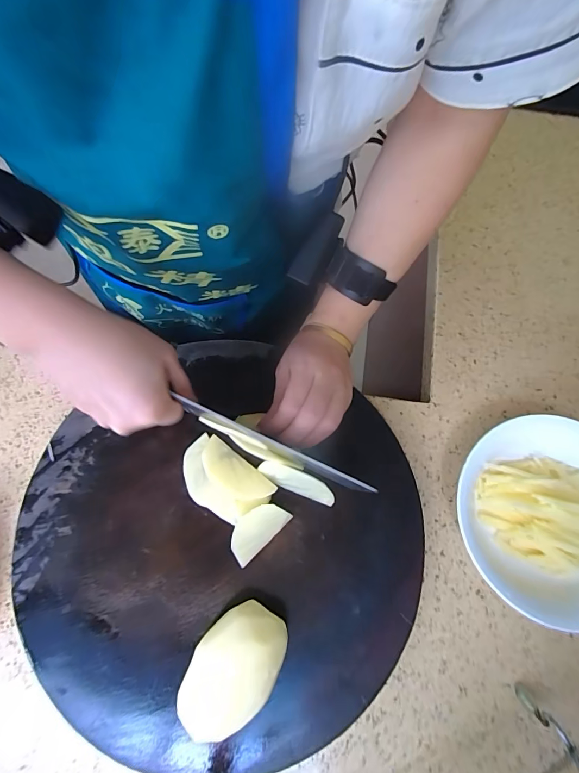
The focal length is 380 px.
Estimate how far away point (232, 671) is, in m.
0.276
